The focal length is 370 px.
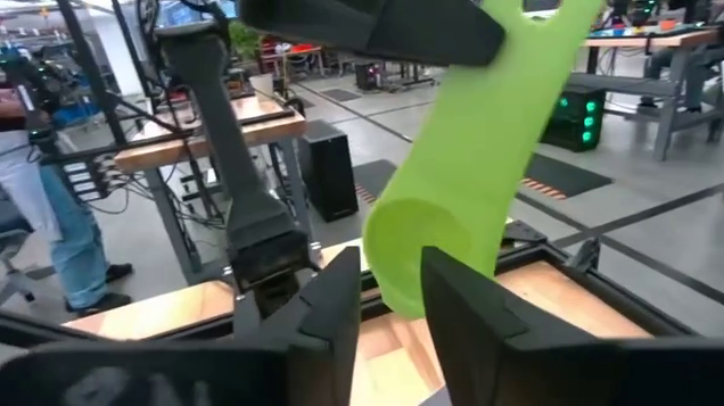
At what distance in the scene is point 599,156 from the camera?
112.56 inches

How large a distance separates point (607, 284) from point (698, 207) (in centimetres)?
228.2

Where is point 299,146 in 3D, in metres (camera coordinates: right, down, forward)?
(-0.414, -0.381, 2.476)

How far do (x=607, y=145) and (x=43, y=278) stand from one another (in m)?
4.13

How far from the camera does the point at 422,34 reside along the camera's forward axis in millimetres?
112

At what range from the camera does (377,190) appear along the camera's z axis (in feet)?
9.13

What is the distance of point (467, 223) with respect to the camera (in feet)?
0.42

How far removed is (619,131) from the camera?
328.3cm

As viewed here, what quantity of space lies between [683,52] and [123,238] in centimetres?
400.5

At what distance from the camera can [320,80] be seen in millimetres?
6287

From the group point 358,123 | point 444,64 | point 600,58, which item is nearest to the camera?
point 444,64

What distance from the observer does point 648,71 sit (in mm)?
2928

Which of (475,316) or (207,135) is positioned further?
(207,135)

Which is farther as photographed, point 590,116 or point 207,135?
point 590,116

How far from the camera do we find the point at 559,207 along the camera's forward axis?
2.26 meters

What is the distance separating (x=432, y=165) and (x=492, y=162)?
0.75 inches

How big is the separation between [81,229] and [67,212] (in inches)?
4.24

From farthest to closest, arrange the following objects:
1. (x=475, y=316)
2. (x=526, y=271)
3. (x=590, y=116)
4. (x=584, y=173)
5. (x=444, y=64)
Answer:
(x=590, y=116), (x=584, y=173), (x=526, y=271), (x=444, y=64), (x=475, y=316)

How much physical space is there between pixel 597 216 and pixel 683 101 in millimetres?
1503

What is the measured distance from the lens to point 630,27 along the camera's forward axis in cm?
287.3

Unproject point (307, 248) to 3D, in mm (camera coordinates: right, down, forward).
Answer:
(-61, 52, 422)

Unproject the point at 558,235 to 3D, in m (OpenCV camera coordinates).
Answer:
(1.069, 0.179, 2.011)

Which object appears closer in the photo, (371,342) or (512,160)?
(512,160)
